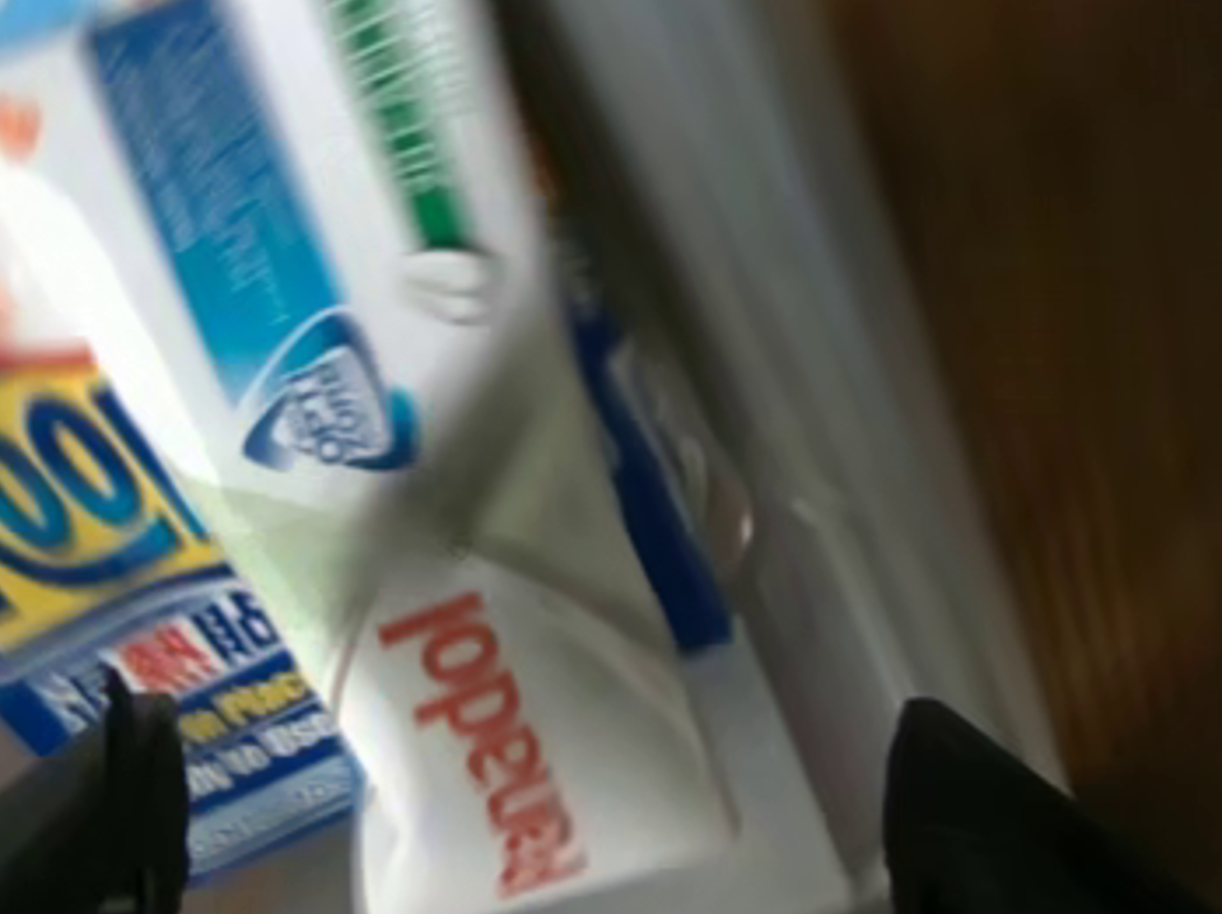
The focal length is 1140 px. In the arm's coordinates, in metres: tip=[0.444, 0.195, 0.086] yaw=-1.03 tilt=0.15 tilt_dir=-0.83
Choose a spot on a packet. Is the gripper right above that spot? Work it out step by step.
Packet: pixel (246, 218)
Spot straight below the gripper: (473, 467)
Error right in the image ≈ -0.027 m
Error up in the image ≈ 0.033 m
Image right, in the arm's axes = (cos(yaw), sin(yaw)) = (cos(-1.03), sin(-1.03)) = (0.515, -0.857)
Image up, in the arm's axes = (-sin(yaw), cos(yaw)) = (0.857, 0.515)
Move = error right × image right + error up × image up = -0.027 × (0.515, -0.857) + 0.033 × (0.857, 0.515) = (0.014, 0.040) m
Goal = tip + move = (0.444, 0.195) + (0.014, 0.040) = (0.458, 0.235) m
Distance to move = √(0.014² + 0.040²) = 0.042 m
Lined up (within 0.02 m)? 0.042 ≥ 0.02, so no
